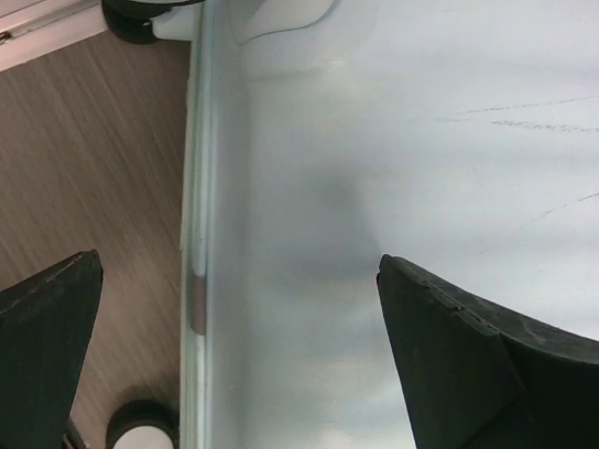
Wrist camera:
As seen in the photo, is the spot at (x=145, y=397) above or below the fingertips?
below
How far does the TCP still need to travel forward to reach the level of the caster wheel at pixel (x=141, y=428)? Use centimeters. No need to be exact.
2 centimetres
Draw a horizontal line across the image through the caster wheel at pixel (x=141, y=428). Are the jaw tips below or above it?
above
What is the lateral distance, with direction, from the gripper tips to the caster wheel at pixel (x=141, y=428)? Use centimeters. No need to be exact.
7 centimetres left
